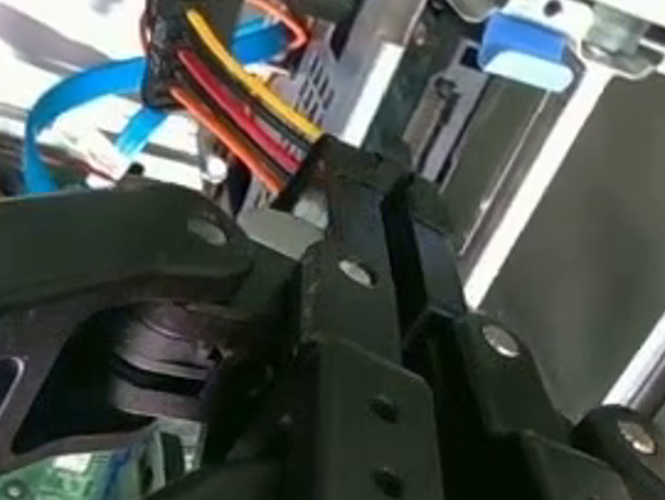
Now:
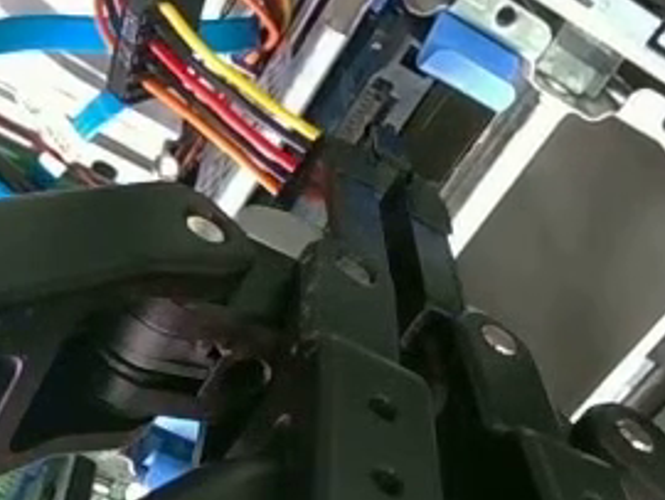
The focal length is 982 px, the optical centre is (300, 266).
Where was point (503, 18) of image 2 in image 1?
[550, 9]
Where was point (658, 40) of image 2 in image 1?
out of view
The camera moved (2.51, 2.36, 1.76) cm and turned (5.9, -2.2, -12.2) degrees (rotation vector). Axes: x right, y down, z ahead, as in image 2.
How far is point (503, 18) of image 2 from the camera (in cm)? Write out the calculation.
Match in image 1: (550, 9)
Lens distortion: small
Without the rotation = (550, 9) rotated by (-5.9, 2.2, 12.2) degrees = (623, 173)
Disparity in y = 173 - 18 = 155 px
Pixels from centre = 173 - 266 = -93 px
Depth = (focal length · move down - pixels from centre · move ahead) / disparity = (982 · 2.36 - (-93) · 1.76) / 155 = (2317.52 - (-163.68)) / 155 = 2481.2 / 155 = 16.0 cm
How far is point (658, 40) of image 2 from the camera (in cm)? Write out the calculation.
Match in image 1: out of view, so can't triangulate
Depth by eye ≈ 15.2 cm
